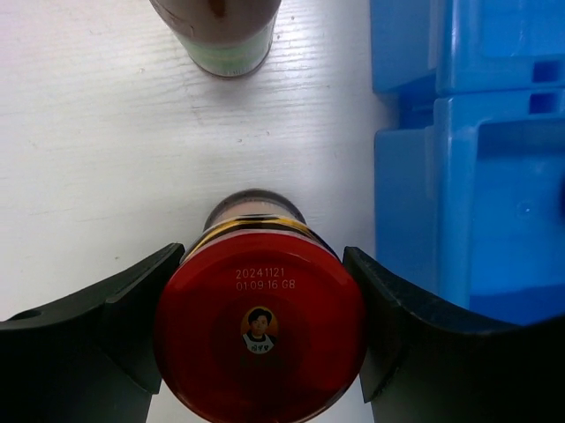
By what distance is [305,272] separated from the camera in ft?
0.33

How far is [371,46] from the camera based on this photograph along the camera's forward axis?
0.22 metres

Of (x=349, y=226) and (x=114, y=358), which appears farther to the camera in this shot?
(x=349, y=226)

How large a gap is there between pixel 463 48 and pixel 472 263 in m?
0.19

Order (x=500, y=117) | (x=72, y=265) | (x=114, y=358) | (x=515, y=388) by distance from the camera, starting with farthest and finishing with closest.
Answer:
(x=72, y=265)
(x=500, y=117)
(x=114, y=358)
(x=515, y=388)

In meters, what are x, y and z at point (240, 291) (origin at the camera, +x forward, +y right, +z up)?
(0.099, -0.010, -0.022)

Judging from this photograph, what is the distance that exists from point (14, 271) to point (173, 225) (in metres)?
0.11

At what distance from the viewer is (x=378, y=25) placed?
202mm

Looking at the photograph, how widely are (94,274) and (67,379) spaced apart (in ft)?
0.62

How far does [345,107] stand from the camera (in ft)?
0.74

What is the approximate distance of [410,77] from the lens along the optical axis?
0.535 feet

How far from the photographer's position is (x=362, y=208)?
9.55 inches

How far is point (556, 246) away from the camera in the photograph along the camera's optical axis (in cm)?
25.8

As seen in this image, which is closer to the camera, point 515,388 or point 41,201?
point 515,388

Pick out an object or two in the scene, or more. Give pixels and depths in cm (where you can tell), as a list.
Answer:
- tabletop [107,159]: 22.3 cm
- blue bin [477,176]

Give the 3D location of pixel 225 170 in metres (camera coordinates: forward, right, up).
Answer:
(0.230, -0.033, 0.029)

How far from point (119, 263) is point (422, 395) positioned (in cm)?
21.8

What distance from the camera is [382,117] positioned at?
0.23 m
